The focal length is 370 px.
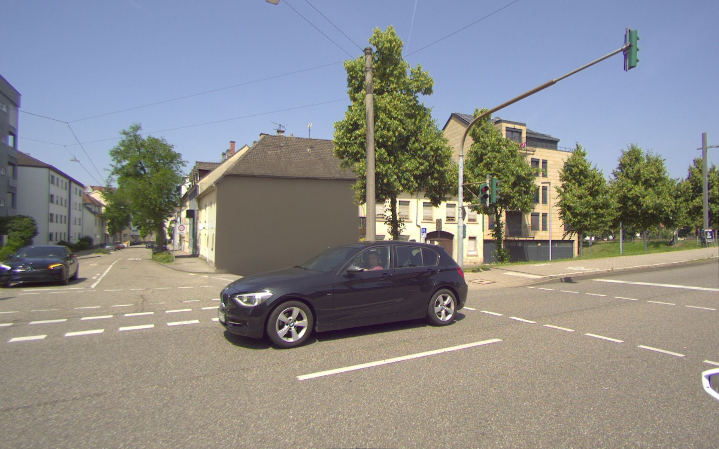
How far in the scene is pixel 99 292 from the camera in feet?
37.5

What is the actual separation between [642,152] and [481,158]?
1594cm

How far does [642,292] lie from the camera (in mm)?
9422

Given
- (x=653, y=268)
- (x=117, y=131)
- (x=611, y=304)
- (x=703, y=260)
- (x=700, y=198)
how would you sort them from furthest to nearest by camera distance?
(x=117, y=131), (x=700, y=198), (x=703, y=260), (x=653, y=268), (x=611, y=304)

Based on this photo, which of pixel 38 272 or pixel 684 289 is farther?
pixel 38 272

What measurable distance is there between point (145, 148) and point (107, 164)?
453 centimetres

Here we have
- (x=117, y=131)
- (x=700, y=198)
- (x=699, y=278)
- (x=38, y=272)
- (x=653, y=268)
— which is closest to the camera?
(x=699, y=278)

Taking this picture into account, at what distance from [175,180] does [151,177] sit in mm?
2216

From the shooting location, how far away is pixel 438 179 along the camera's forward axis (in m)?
19.6

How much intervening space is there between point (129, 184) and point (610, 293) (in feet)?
135

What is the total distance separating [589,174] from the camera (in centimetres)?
2420

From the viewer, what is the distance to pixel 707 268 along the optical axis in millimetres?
14249

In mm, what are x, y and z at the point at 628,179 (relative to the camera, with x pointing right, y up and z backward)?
(19843, 3436, -27494)

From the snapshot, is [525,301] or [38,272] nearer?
[525,301]

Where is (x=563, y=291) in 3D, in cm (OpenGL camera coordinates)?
(544, -167, -997)

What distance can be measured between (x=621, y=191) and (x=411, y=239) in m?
16.0

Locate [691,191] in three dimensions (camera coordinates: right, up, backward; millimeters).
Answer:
(28212, 2954, -31583)

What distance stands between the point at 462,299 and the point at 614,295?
516cm

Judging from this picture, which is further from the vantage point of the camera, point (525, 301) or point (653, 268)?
point (653, 268)

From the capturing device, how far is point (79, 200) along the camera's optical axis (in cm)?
7487

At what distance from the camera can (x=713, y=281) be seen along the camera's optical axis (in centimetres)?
1107

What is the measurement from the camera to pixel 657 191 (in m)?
26.3

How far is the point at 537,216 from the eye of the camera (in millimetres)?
38020
